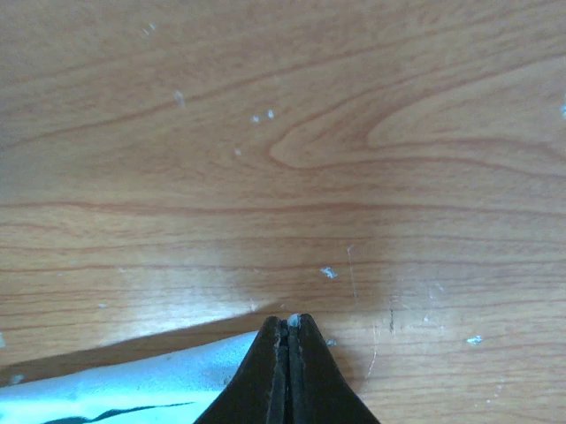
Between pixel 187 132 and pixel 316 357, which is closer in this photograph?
pixel 316 357

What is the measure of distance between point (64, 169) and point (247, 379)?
0.272ft

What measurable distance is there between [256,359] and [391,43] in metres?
0.081

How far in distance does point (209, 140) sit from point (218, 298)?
0.048m

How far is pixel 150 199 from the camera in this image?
0.102 m

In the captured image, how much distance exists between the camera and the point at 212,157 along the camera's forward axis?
97mm

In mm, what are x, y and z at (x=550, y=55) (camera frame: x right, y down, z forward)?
(66, -38, 84)

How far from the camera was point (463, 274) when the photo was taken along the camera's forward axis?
9.9 centimetres

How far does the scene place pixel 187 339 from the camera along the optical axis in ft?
0.364

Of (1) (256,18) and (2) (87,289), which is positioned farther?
(2) (87,289)

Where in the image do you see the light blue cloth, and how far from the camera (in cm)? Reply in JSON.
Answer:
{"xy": [115, 393], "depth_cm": 10.9}

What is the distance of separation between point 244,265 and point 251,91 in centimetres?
5.0

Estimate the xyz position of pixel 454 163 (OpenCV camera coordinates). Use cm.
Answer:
(4.6, -1.2, 9.2)

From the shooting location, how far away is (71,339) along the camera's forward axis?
0.115m

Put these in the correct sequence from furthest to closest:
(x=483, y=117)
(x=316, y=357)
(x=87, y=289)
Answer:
(x=87, y=289), (x=483, y=117), (x=316, y=357)

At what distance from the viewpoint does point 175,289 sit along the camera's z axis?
0.352 ft

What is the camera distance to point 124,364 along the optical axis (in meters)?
0.115

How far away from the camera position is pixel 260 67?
9.1cm
